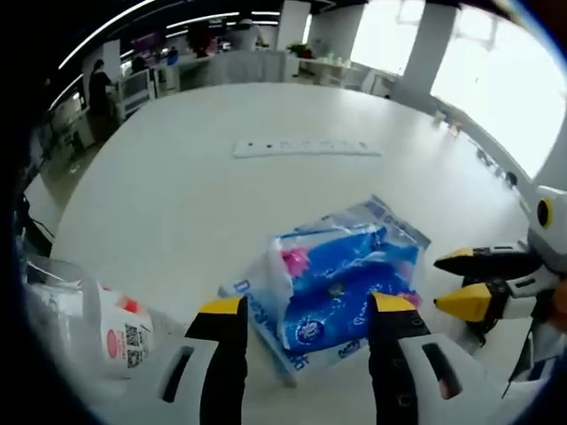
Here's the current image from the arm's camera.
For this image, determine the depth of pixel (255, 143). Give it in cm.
31.4
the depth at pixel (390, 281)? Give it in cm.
15.9
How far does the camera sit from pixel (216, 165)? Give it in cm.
26.5
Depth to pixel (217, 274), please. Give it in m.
0.166
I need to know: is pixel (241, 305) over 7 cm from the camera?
yes
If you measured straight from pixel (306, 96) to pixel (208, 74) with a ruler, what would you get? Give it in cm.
86.1
